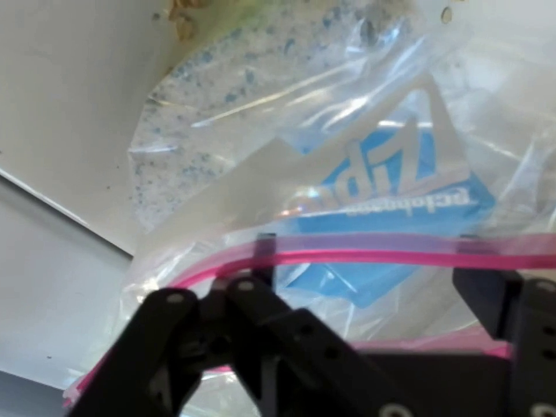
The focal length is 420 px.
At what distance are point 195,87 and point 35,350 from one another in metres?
0.16

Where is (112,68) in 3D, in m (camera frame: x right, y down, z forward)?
(-0.066, -0.056, 0.171)

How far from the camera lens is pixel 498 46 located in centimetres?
24.9

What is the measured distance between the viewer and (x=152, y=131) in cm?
18.6

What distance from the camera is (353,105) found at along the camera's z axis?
0.19 m

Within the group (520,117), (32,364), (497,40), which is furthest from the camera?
(520,117)

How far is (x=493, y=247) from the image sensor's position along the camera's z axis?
0.14 m

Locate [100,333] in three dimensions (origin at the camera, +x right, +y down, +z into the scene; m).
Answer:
(-0.096, 0.068, 0.233)

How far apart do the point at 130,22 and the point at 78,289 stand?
0.429ft

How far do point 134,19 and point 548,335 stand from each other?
0.17 metres

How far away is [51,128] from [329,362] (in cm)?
15.0

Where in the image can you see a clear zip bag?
(394, 215)

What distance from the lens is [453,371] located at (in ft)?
0.29

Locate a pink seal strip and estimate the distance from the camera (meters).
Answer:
(353,256), 0.143 meters

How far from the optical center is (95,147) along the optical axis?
0.606 feet

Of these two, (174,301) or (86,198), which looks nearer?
(174,301)

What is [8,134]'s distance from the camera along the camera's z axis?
0.17 meters

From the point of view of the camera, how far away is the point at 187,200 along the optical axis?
0.21m

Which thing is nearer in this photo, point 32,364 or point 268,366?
point 268,366
